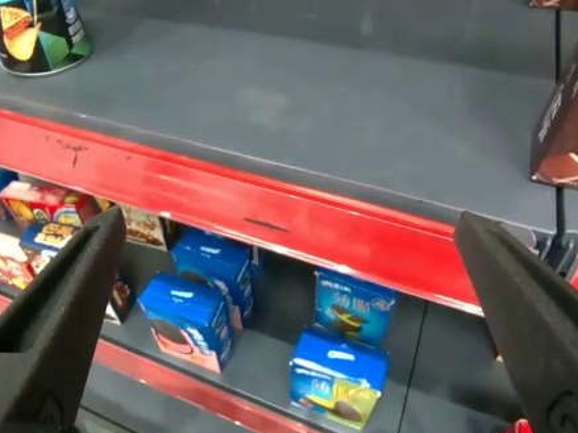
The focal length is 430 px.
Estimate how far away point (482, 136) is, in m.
0.243
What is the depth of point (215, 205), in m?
0.256
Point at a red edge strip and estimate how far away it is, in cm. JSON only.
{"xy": [283, 429], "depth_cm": 58.4}
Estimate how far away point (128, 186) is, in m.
0.275
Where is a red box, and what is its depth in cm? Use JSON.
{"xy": [37, 203], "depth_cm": 66.9}
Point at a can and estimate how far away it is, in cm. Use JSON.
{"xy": [34, 28], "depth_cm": 29.1}
